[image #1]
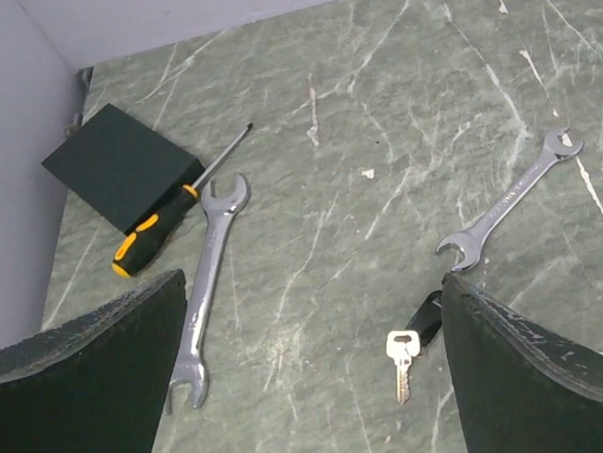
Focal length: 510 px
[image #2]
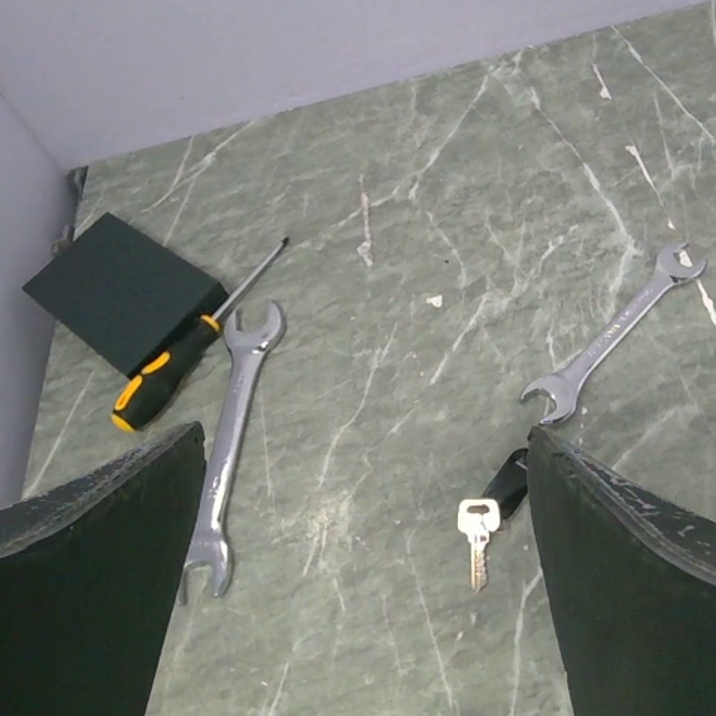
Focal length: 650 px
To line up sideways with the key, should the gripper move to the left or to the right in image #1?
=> right
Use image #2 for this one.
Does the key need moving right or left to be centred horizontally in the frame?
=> left
